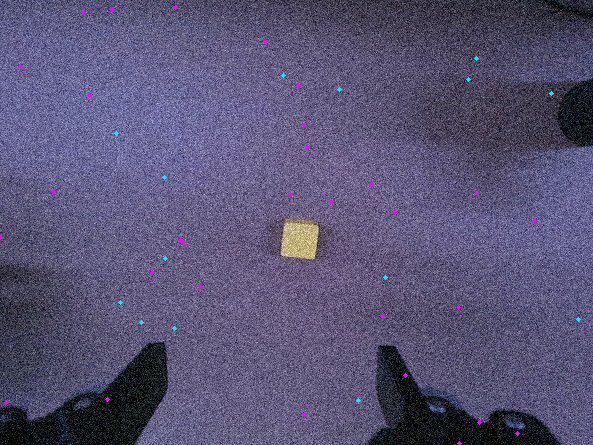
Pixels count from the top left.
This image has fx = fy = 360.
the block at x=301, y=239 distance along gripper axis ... 13.6 inches
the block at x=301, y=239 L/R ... right
